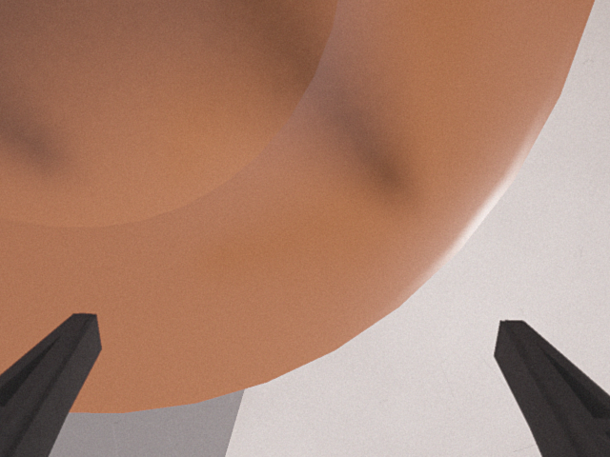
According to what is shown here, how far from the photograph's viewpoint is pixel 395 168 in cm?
12.7

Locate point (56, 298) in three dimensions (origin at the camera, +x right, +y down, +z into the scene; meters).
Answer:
(-0.061, 0.017, 0.139)

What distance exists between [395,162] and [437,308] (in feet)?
0.16

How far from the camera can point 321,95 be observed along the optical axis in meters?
0.13

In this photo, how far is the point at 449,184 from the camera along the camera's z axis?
4.98 inches

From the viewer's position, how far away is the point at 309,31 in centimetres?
12.3

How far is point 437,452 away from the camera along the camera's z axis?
177mm

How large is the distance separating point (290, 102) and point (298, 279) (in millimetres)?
41

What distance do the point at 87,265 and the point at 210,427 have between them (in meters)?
0.06

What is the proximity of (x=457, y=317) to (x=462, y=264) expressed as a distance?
0.02m

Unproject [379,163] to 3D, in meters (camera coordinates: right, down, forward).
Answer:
(0.016, -0.014, 0.127)

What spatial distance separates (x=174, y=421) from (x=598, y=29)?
14.8cm

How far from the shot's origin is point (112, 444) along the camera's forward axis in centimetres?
17.0

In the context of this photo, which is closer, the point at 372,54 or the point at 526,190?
the point at 372,54

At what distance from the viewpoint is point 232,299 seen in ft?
0.46

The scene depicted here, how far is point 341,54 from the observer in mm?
124

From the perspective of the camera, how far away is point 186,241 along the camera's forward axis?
138 millimetres

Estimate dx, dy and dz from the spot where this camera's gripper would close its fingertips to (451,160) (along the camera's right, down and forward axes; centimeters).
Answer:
(3.3, -3.3, 2.5)

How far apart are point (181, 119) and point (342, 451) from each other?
0.362 feet

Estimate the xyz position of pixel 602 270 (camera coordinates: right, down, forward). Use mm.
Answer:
(77, 11, 154)

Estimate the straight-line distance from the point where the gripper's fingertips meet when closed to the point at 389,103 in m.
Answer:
0.05
